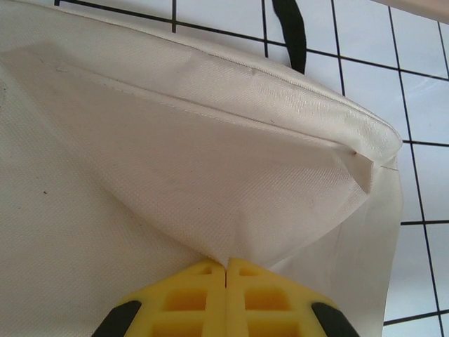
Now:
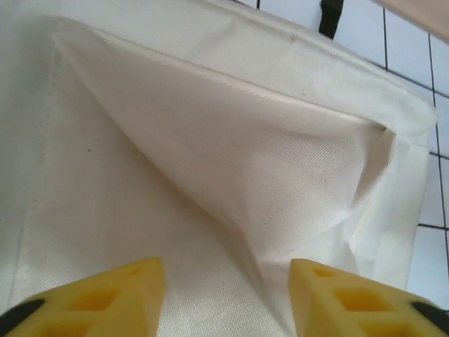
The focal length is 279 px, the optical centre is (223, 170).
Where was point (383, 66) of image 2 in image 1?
[334, 54]
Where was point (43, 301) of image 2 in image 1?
on the gripper
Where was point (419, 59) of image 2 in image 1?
[378, 37]
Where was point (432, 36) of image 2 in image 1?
[393, 8]
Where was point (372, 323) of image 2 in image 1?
on the gripper
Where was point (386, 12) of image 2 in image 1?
out of view
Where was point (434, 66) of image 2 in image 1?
[398, 42]
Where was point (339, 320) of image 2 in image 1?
on the gripper
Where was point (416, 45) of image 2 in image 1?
[374, 22]
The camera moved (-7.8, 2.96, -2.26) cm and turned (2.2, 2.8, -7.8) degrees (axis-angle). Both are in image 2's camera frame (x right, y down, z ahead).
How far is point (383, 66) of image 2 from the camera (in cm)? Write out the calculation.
In image 1: (334, 54)
Lens distortion: small
With the camera's turn undone = (334, 54) rotated by (-2.2, -2.8, 7.8) degrees = (331, 83)
Disparity in x = 331 − 383 = -52 px
Pixels from centre = 331 − 223 = 108 px
Depth = (focal length × move right − pixels from centre × move ahead) / disparity = (279 × (-7.8) − 108 × (-2.26)) / (-52) = (-2176.2 − (-244.08)) / (-52) = -1932.12 / (-52) = 37.2 cm
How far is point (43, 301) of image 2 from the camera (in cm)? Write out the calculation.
In image 1: it moves with the camera, so can't triangulate
Estimated depth ≈ 6.5 cm
